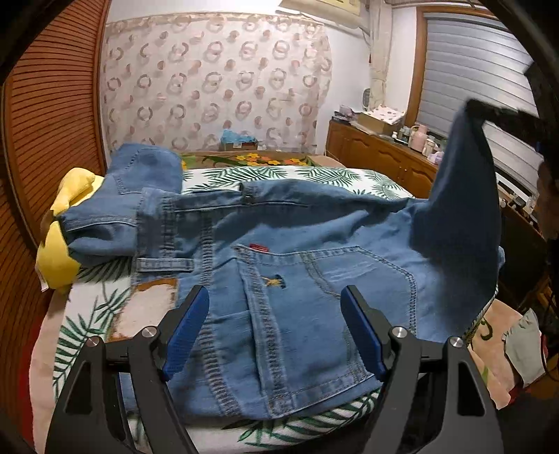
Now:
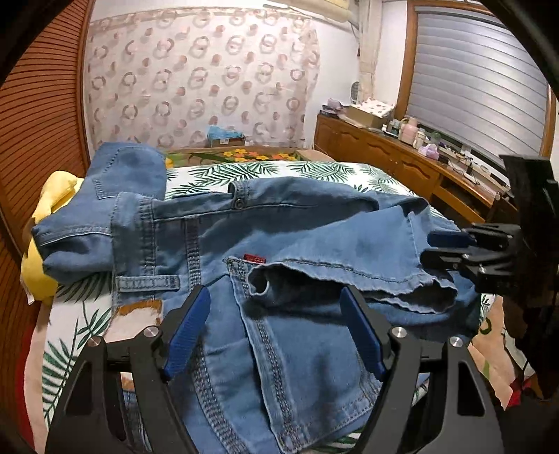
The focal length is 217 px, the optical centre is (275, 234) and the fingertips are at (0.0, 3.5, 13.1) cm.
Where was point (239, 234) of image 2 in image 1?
[246, 226]
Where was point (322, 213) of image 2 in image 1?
[321, 212]
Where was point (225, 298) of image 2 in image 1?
[232, 277]
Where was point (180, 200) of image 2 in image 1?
[198, 195]
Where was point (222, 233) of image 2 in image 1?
[232, 225]
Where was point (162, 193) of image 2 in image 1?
[179, 191]
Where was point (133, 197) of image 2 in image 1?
[156, 191]
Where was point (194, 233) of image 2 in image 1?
[208, 224]
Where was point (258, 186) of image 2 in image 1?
[264, 186]
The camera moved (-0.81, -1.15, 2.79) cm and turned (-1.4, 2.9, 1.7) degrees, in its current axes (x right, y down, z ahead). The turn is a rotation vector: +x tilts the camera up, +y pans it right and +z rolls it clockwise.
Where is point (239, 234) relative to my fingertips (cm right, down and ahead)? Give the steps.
Match in image 1: (246, 226)
Lens distortion: small
Without the rotation = (246, 226) rotated by (1.4, -2.9, -1.7) degrees = (234, 222)
Disparity in y = 222 - 234 = -12 px
Pixels from centre = 222 - 234 = -12 px
Depth = (focal length * move down - pixels from centre * move ahead) / disparity = (217 * (-1.15) - (-12) * 2.79) / (-12) = (-249.55 - (-33.48)) / (-12) = -216.07 / (-12) = 18.0 cm
Right of the camera = (x - centre x) * depth / focal length = (239 - 275) * 18.0 / 217 = -3.0 cm
Down from the camera = (y - centre y) * depth / focal length = (234 - 234) * 18.0 / 217 = 0.0 cm
From the fingertips = (right, down, depth) - fingertips = (-3.0, 0.0, 18.0) - (0.0, 3.5, 13.1) = (-3.0, -3.5, 4.9) cm
If I closed now, would that point be between the fingertips? no
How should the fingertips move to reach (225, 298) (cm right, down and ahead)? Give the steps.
Match in image 1: (232, 277)
Lens distortion: small
Without the rotation = (232, 277) rotated by (1.4, -2.9, -1.7) degrees = (222, 273)
Disparity in y = 273 - 298 = -25 px
Pixels from centre = 273 - 234 = 39 px
Depth = (focal length * move down - pixels from centre * move ahead) / disparity = (217 * (-1.15) - 39 * 2.79) / (-25) = (-249.55 - 108.81) / (-25) = -358.36 / (-25) = 14.3 cm
Right of the camera ~ -3.5 cm
Down from the camera ~ 4.5 cm
From the fingertips = (right, down, depth) - fingertips = (-3.5, 4.5, 14.3) - (0.0, 3.5, 13.1) = (-3.5, 1.0, 1.2) cm
If I closed now, would that point be between the fingertips? maybe
